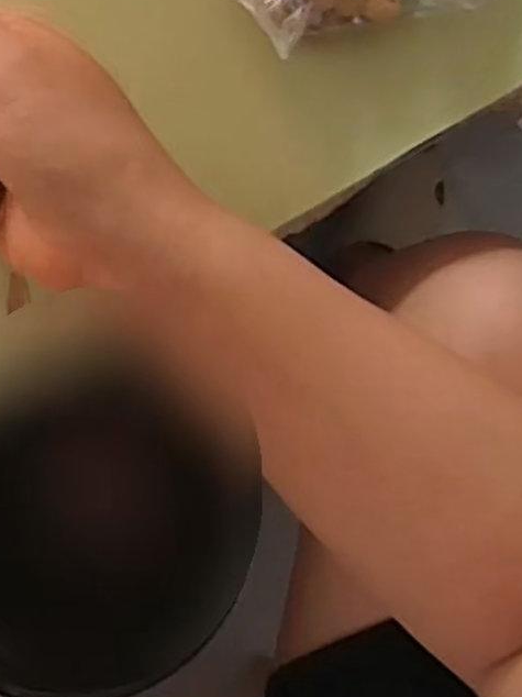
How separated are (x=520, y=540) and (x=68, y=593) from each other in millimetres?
367

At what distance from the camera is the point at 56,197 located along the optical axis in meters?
0.261

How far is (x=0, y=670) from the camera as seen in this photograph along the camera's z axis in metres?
0.565

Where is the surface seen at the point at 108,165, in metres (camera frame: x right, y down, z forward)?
(-0.045, -0.054, 0.257)

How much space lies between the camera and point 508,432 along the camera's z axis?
29.2cm

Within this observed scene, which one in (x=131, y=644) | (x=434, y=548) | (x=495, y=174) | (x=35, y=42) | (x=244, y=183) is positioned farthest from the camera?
(x=495, y=174)

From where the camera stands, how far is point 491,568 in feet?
0.932

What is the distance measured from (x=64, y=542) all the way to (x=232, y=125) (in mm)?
328

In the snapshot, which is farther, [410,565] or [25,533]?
[25,533]

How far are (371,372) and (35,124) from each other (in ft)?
0.418

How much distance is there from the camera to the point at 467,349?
0.354 meters

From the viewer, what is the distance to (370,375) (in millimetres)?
281

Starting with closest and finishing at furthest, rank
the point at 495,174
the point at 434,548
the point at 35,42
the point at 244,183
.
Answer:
1. the point at 35,42
2. the point at 434,548
3. the point at 244,183
4. the point at 495,174

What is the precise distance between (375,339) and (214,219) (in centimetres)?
6.4

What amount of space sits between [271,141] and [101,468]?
28.7 centimetres

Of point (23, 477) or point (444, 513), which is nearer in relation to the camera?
point (444, 513)

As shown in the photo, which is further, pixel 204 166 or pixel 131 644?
pixel 131 644

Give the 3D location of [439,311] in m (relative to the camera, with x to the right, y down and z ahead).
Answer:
(0.075, -0.016, 0.368)

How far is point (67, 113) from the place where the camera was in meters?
0.253

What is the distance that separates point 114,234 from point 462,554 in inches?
6.00

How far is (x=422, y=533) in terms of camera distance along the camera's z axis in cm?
29.0

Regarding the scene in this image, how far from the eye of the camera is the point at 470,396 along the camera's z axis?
29.1cm

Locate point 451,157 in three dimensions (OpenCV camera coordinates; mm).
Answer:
(335, -336, 1528)
